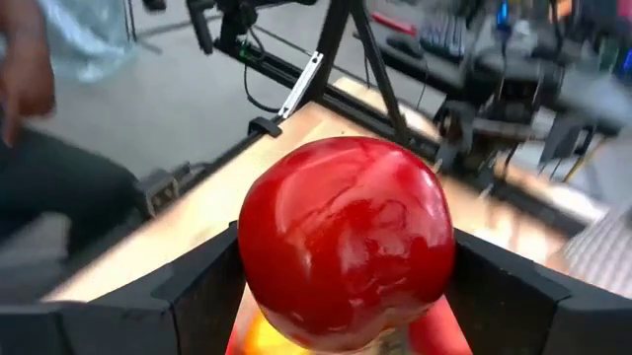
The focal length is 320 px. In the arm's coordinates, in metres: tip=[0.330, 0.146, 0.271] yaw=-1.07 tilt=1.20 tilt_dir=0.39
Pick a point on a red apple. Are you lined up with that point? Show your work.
Red apple: pixel (345, 242)
Going straight down, the gripper lands at: (345, 233)
Error right in the picture ≈ -0.011 m
Error up in the picture ≈ -0.024 m
Picture right, in the arm's axes = (cos(yaw), sin(yaw)) = (cos(-1.07), sin(-1.07)) = (0.480, -0.877)
Picture up, in the arm's axes = (-sin(yaw), cos(yaw)) = (0.877, 0.480)
Move = error right · picture right + error up · picture up = -0.011 · (0.480, -0.877) + (-0.024) · (0.877, 0.480) = (-0.026, -0.002) m
Target = tip + move = (0.330, 0.146) + (-0.026, -0.002) = (0.304, 0.144) m
Distance to move = √((-0.026)² + (-0.002)²) = 0.026 m
Lined up (within 0.02 m)? 0.026 ≥ 0.02, so no
